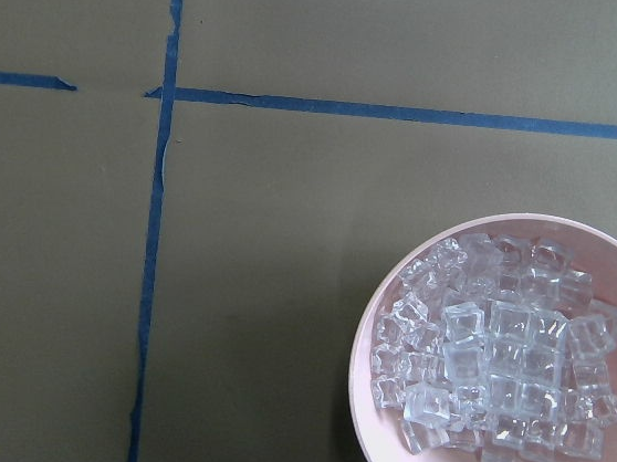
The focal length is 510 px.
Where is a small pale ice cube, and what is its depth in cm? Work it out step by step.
Pixel: (581, 437)
Edge pixels: (560, 438), (603, 441)
Size in the image = √((603 − 560)² + (441 − 438)²) = 43 px
Physical size ≈ 2.9 cm
Distance = focal length × physical size ÷ size in the image = 510 × 2.9 ÷ 43 = 34.4 cm
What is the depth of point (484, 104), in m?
0.39
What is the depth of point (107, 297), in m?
0.41
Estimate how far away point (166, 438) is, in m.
0.41
